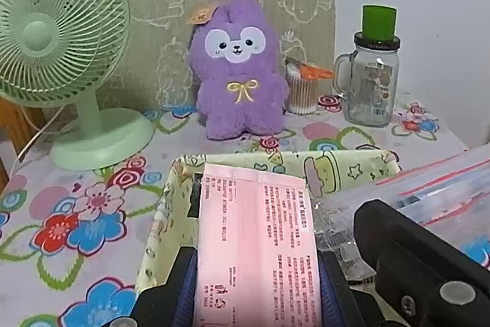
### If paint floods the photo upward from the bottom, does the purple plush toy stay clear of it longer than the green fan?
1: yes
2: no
2

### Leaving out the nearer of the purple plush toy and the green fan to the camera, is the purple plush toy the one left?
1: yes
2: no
1

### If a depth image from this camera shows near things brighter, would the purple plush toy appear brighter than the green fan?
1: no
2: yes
1

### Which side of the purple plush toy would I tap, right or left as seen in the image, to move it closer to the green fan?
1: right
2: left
1

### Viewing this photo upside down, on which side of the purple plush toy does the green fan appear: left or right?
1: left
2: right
2

